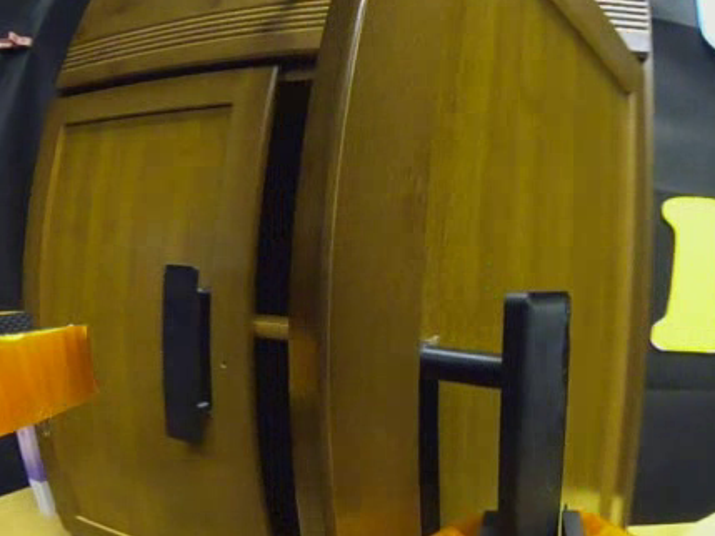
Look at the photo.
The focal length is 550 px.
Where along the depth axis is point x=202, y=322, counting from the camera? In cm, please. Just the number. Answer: 43.4
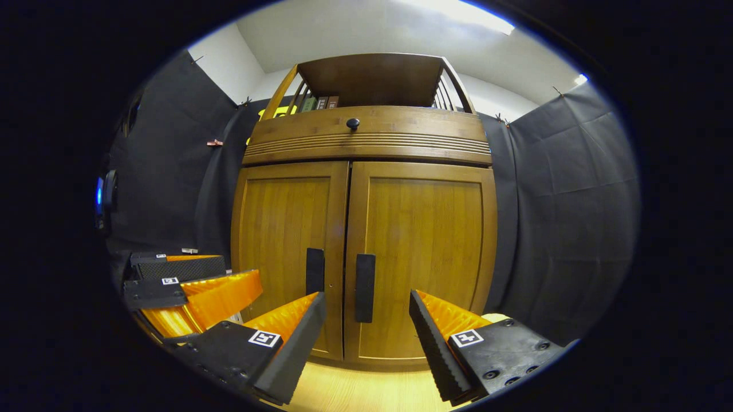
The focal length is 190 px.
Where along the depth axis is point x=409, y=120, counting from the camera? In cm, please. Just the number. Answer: 28.6
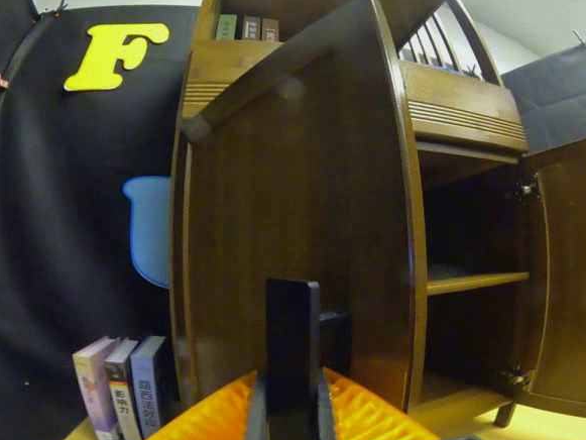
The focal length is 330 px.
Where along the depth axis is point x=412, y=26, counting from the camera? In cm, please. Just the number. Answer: 74.8
